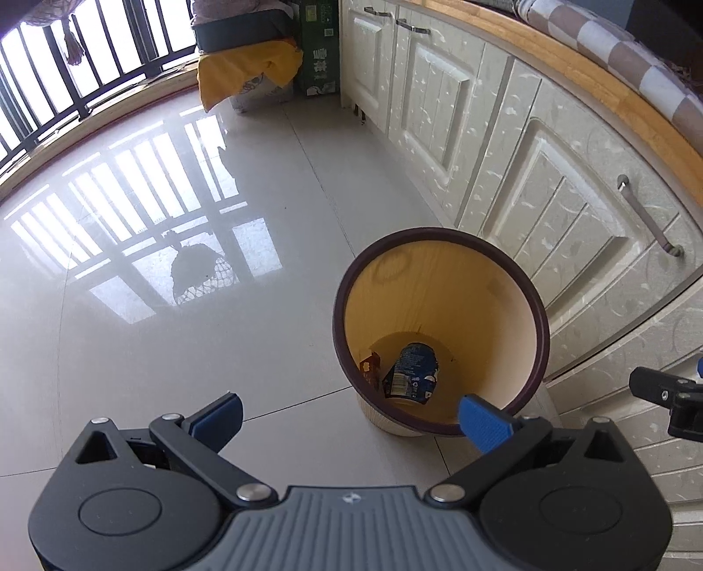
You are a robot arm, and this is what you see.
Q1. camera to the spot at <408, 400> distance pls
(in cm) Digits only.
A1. 50.2

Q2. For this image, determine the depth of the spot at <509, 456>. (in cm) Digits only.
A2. 7.3

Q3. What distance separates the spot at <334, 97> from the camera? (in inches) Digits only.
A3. 39.6

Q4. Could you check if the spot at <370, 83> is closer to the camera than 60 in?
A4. yes

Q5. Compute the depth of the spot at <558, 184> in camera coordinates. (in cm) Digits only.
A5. 33.3

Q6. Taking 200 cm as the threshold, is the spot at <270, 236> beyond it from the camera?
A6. no

